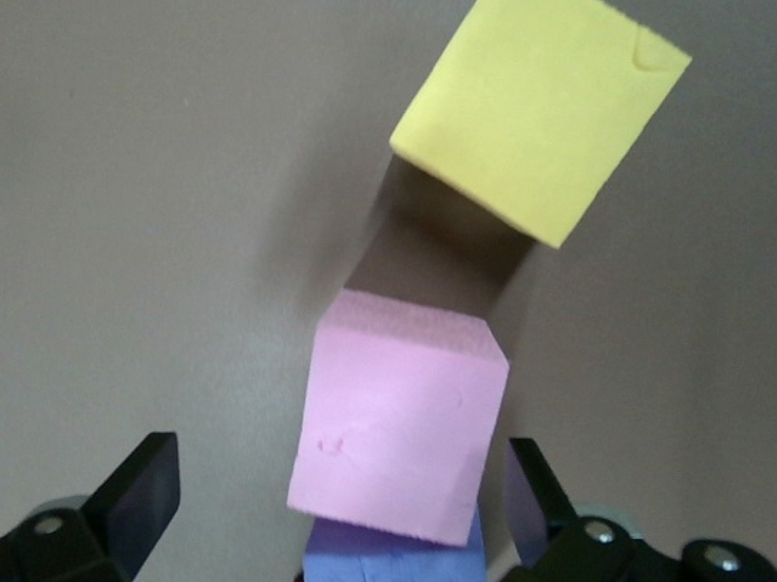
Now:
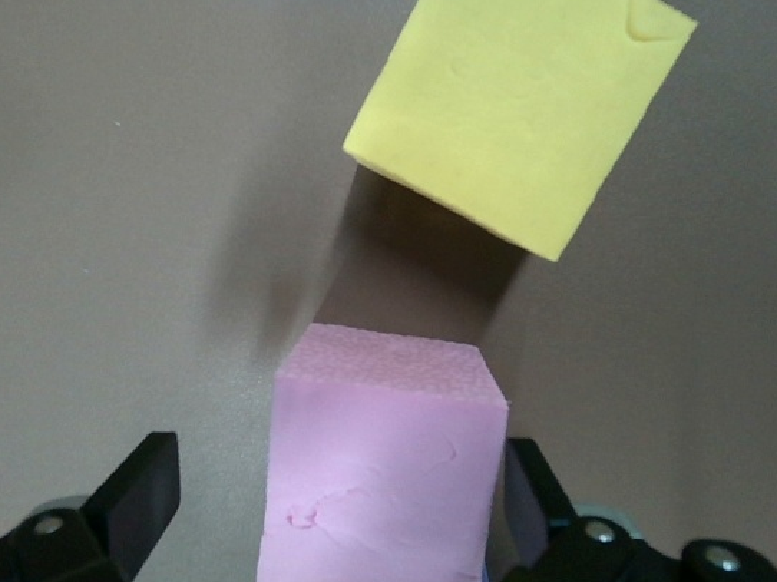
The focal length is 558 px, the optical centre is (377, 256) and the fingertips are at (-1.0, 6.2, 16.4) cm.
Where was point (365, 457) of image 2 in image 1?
[386, 398]
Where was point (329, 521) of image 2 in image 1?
[352, 449]
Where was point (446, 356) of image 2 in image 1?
[458, 324]
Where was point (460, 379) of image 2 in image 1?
[470, 342]
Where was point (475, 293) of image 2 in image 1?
[487, 273]
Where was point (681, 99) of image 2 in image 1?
[682, 118]
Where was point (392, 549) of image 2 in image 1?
[403, 477]
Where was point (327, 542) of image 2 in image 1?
[350, 467]
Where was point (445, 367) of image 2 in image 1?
[457, 333]
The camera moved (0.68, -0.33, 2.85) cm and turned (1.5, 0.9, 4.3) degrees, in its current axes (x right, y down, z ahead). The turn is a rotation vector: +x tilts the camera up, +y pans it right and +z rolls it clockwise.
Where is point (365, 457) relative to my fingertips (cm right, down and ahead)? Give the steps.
In image 1: (386, 398)
Lens distortion: small
With the camera's turn undone = (386, 398) rotated by (-1.5, -0.9, -4.3) degrees = (389, 413)
Parallax in y = 413 − 457 = -44 px
Pixels from centre = 413 − 256 = 157 px
Depth = (focal length × move down − pixels from centre × move ahead) ÷ parallax = (558 × (-0.33) − 157 × 2.85) ÷ (-44) = (-184.14 − 447.45) ÷ (-44) = -631.59 ÷ (-44) = 14.4 cm
Right of the camera = (x − centre x) × depth ÷ focal length = (365 − 377) × 14.4 ÷ 558 = -0.3 cm
Down from the camera = (y − centre y) × depth ÷ focal length = (457 − 256) × 14.4 ÷ 558 = 5.2 cm
From the fingertips = (right, down, depth) − fingertips = (-0.3, 5.2, 14.4) − (-1.0, 6.2, 16.4) = (0.7, -1.0, -2.0) cm
Is that point where the fingertips would close? maybe
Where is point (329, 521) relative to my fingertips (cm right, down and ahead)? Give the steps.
In image 1: (352, 449)
Lens distortion: small
With the camera's turn undone = (352, 449) rotated by (-1.5, -0.9, -4.3) degrees = (358, 467)
Parallax in y = 467 − 521 = -54 px
Pixels from centre = 467 − 256 = 211 px
Depth = (focal length × move down − pixels from centre × move ahead) ÷ parallax = (558 × (-0.33) − 211 × 2.85) ÷ (-54) = (-184.14 − 601.35) ÷ (-54) = -785.49 ÷ (-54) = 14.5 cm
Right of the camera = (x − centre x) × depth ÷ focal length = (329 − 377) × 14.5 ÷ 558 = -1.2 cm
Down from the camera = (y − centre y) × depth ÷ focal length = (521 − 256) × 14.5 ÷ 558 = 6.9 cm
From the fingertips = (right, down, depth) − fingertips = (-1.2, 6.9, 14.5) − (-1.0, 6.2, 16.4) = (-0.2, 0.7, -1.9) cm
Is that point where the fingertips would close? yes
